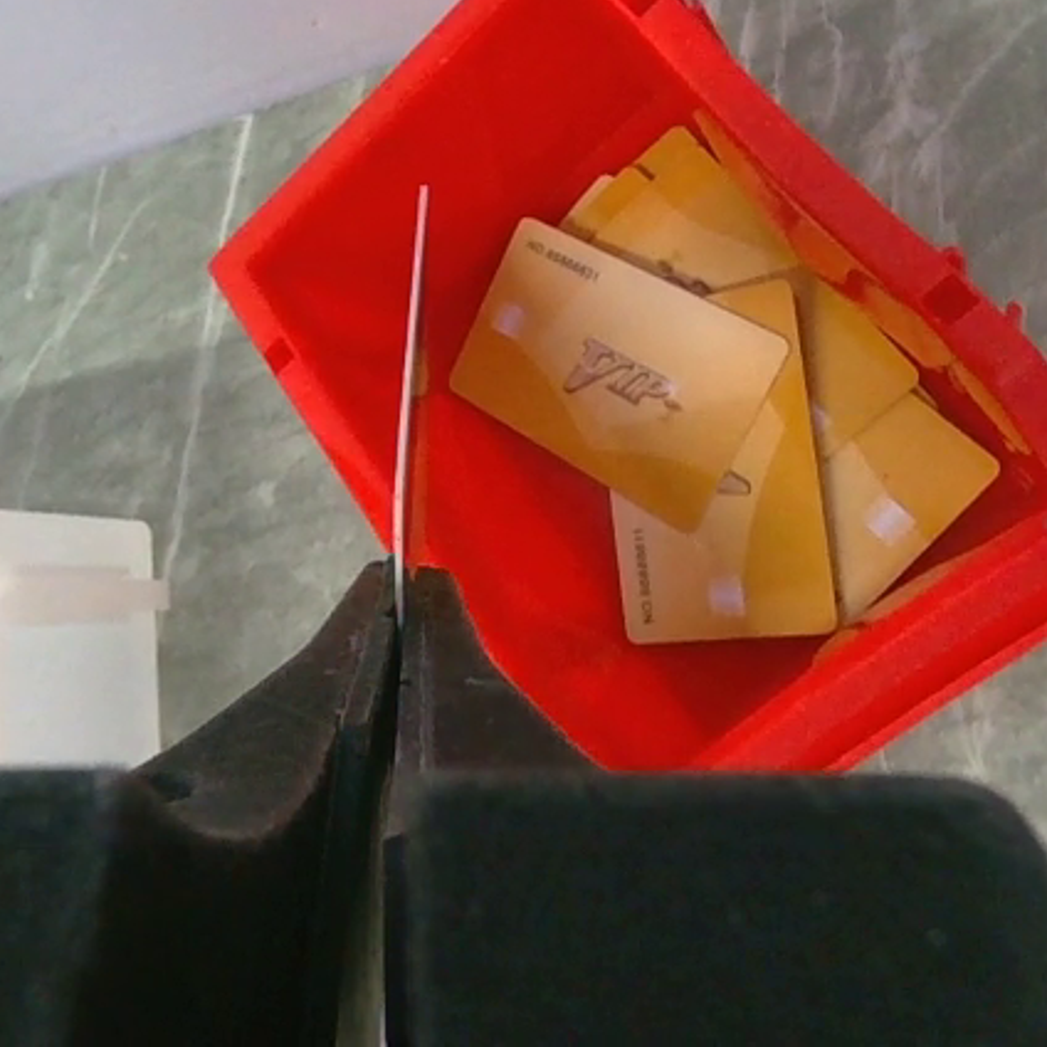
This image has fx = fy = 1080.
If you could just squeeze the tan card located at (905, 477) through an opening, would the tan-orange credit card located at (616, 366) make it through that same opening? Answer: no
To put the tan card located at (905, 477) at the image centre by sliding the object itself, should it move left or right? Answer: left
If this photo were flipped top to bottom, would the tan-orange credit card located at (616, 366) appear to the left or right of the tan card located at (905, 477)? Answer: left
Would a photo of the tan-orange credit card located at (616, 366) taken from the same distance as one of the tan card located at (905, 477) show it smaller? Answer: no
